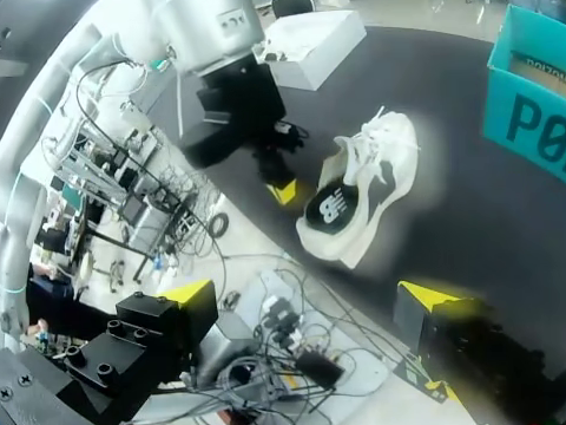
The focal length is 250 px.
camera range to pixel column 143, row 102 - 1.9 m.
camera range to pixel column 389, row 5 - 1.9 m.
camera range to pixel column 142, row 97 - 2.1 m.
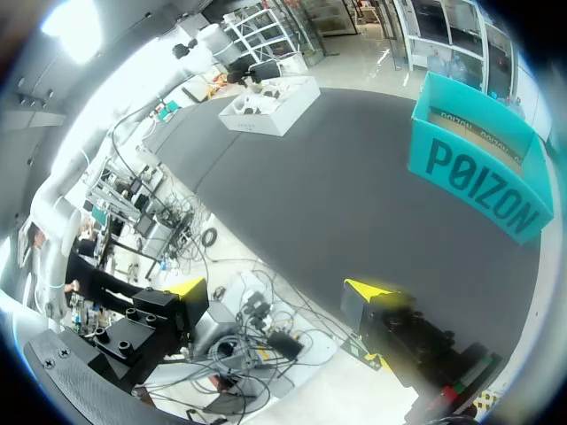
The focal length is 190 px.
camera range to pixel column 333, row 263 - 0.4 m.
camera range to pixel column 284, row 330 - 0.9 m.
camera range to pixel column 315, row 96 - 0.6 m.
